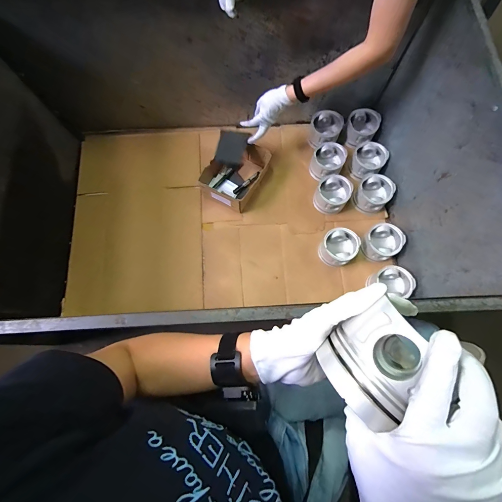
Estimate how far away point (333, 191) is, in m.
0.895
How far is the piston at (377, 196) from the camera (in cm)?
93.7
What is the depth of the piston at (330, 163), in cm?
98.3
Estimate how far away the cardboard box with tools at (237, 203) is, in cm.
96.6
